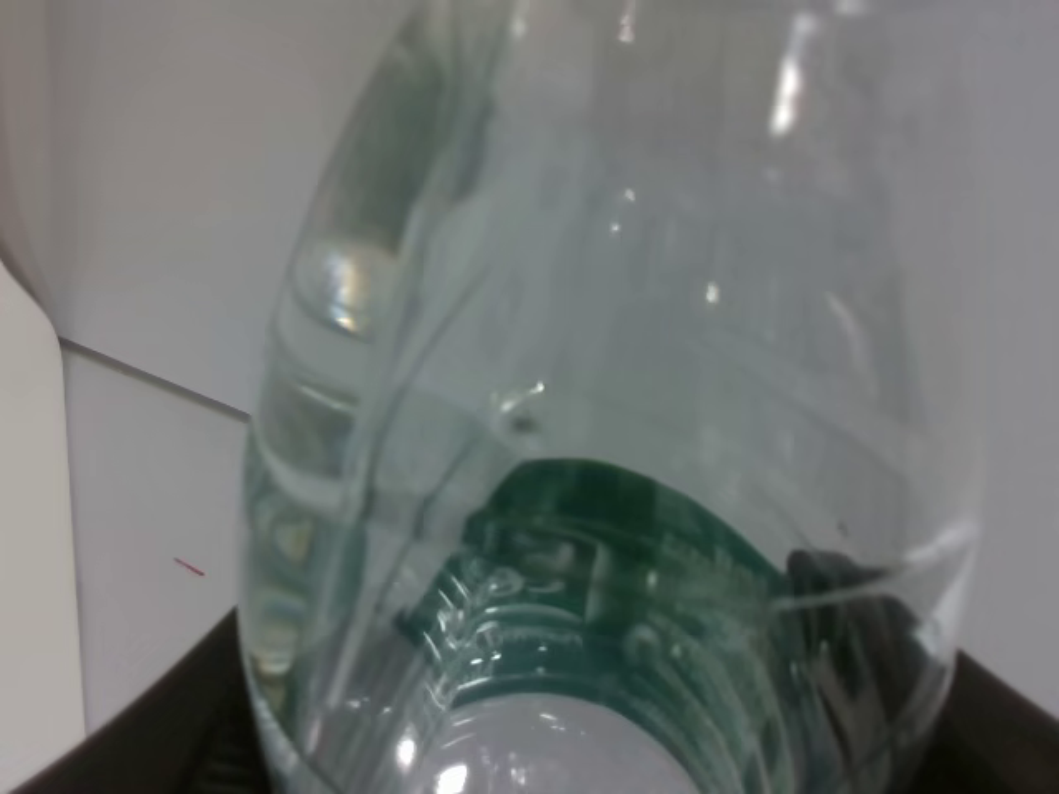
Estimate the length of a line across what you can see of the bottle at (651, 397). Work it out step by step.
Actual span ≈ 19.9 cm
Edges: (260, 397), (973, 397)
Span in the image = 973 - 260 = 713 px
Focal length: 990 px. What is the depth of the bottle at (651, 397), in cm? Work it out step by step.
Distance = focal length * actual span / span in the image = 990 * 19.9 / 713 = 27.6 cm
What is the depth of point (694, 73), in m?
0.227
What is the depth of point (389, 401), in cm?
29.0
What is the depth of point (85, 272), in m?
0.296
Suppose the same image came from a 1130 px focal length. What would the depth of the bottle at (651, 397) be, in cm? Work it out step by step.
Distance = focal length * actual span / span in the image = 1130 * 19.9 / 713 = 31.5 cm
